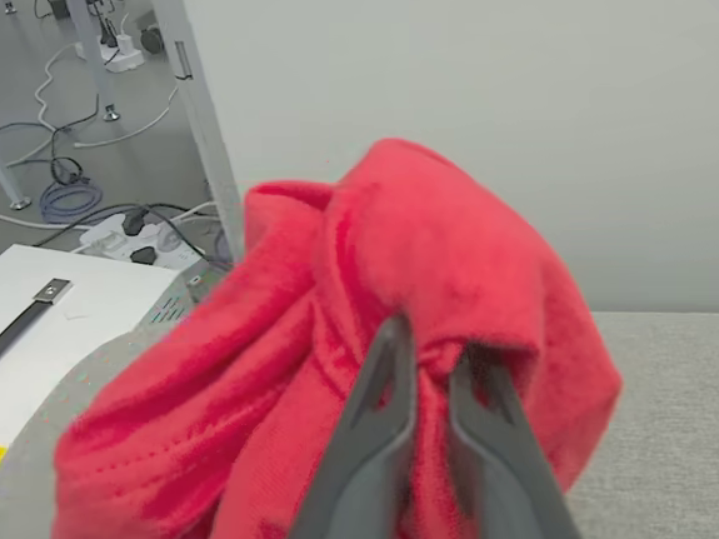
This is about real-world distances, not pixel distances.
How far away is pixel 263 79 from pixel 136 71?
1.330 meters

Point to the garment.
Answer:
(373, 277)

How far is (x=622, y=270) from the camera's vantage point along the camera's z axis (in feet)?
1.966

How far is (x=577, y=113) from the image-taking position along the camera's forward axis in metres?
0.503

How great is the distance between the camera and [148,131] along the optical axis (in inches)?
57.01

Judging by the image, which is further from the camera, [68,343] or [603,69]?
[68,343]

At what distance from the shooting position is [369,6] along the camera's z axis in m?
0.482

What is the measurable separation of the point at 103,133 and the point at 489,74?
1.186 meters

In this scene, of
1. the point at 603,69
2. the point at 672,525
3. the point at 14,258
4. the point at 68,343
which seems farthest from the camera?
the point at 14,258

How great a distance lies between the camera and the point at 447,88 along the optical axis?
20.24 inches

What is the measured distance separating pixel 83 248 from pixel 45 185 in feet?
1.041

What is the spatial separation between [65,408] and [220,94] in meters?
0.307

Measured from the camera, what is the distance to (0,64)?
1.836 metres

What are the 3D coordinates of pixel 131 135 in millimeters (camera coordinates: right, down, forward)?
(-511, -303, 1430)

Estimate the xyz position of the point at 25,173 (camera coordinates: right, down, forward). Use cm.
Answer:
(-69.4, -20.1, 132.7)

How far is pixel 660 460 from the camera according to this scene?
0.292 m

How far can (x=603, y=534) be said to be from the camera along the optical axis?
0.267m
